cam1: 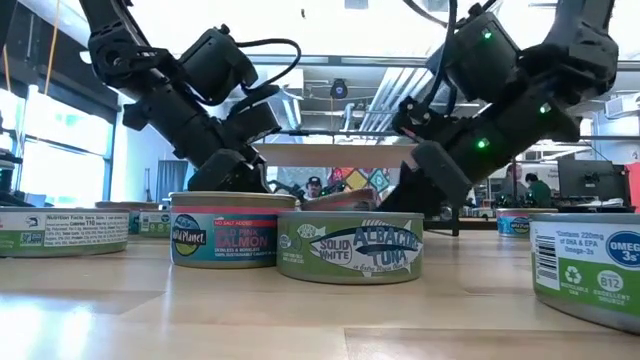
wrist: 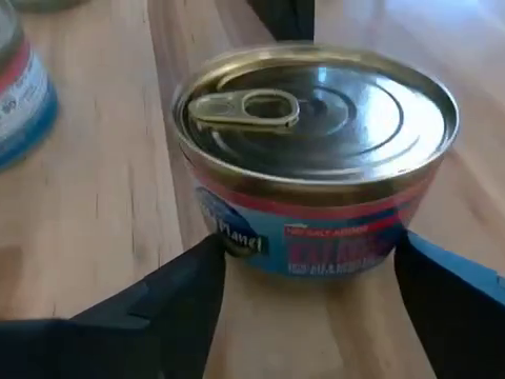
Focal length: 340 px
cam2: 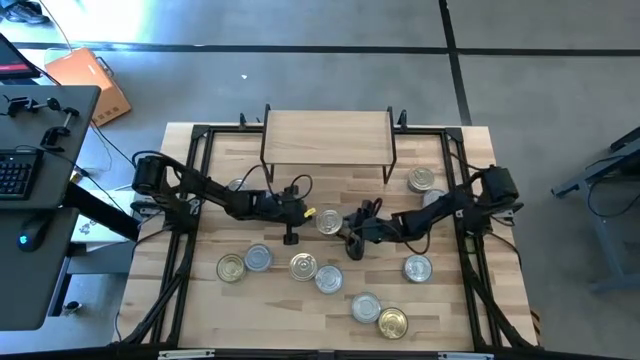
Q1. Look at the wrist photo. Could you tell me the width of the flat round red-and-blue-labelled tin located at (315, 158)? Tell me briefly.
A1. The breadth of the flat round red-and-blue-labelled tin located at (315, 158) is about 6.9 cm.

